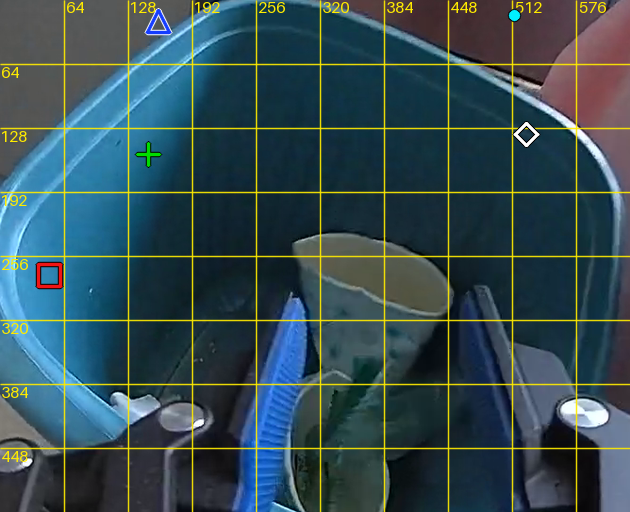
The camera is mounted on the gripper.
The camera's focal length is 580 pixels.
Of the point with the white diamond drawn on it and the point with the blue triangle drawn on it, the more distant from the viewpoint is the point with the blue triangle drawn on it.
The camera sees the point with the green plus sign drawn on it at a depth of 22.6 cm.
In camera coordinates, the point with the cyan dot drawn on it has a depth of 55.4 cm.
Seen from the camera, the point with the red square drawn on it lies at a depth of 18.9 cm.
